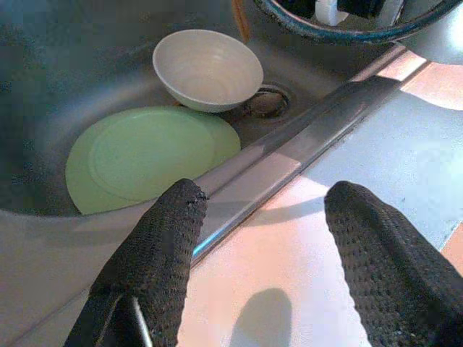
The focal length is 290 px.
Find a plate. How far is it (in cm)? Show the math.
Position in the image: (145, 155)
Edge pixels: (65, 181), (227, 122)
Size in the image = √((227 − 65)² + (181 − 122)²) = 172 px
Actual size ≈ 21.6 cm
Depth = focal length × actual size / size in the image = 290 × 21.6 / 172 = 36.4 cm
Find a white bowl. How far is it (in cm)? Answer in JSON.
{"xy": [206, 69], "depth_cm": 43.3}
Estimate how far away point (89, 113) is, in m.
0.416
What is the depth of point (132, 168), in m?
0.356
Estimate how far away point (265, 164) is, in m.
0.158
